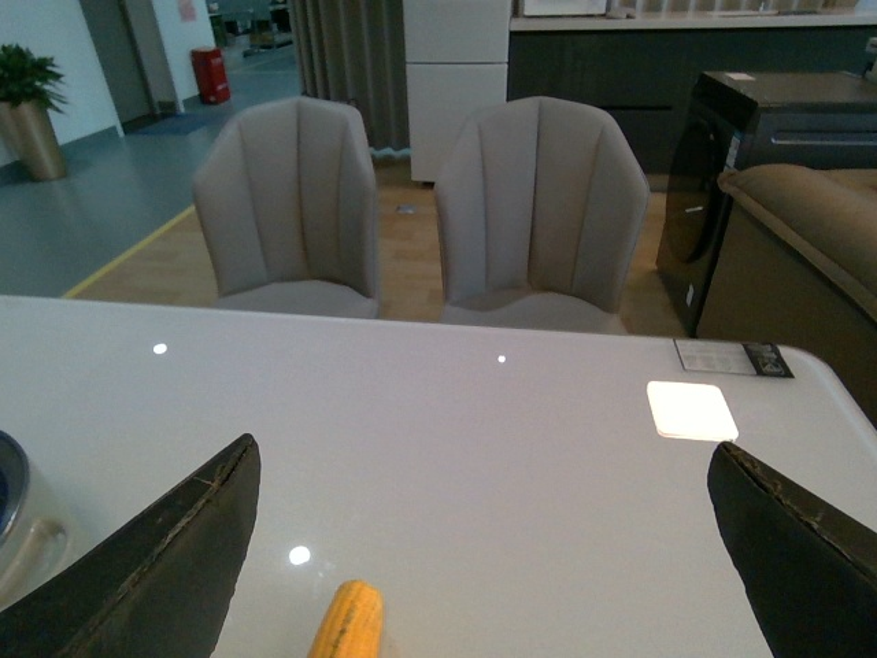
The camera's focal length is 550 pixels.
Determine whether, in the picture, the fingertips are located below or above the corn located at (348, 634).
above
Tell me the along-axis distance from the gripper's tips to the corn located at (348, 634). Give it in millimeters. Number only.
138
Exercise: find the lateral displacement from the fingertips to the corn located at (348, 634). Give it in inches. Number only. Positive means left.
2.7
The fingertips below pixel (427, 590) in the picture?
no
